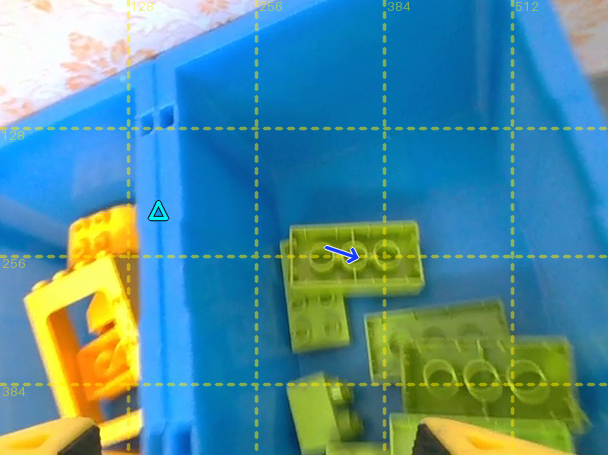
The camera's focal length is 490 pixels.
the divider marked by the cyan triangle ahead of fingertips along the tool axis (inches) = 4.6
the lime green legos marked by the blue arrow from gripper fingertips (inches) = 6.5
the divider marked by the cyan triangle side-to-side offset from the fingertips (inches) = left 1.6
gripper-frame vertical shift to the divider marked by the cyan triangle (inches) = up 0.1
